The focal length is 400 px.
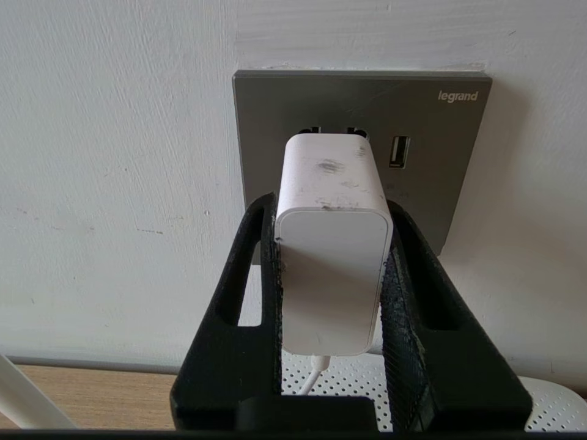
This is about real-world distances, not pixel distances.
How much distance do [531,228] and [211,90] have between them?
0.141 meters

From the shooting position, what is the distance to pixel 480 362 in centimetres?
7.1

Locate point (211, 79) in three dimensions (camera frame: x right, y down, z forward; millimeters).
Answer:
(-29, -49, 139)

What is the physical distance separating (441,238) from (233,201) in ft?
0.290

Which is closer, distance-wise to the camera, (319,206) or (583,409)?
(319,206)

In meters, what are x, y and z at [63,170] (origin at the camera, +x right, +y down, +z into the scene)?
(-0.097, -0.021, 0.167)

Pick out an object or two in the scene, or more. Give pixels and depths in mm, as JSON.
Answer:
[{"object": "white adapter", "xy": [333, 275], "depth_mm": 110}, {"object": "dark grey wall socket", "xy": [438, 152], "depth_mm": 141}, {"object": "flat white router", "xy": [559, 409], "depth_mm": 196}]

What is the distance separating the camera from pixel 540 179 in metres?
0.153

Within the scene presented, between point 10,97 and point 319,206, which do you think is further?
point 10,97

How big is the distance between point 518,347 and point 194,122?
0.203m

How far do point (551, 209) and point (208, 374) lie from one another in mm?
155

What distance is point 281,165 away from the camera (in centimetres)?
14.7

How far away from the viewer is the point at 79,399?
230mm

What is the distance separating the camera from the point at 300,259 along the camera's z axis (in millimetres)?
107

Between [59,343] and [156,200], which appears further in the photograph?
[59,343]

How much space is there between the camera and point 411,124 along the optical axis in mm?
135

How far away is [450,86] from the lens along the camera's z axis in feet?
0.417

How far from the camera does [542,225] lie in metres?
0.166
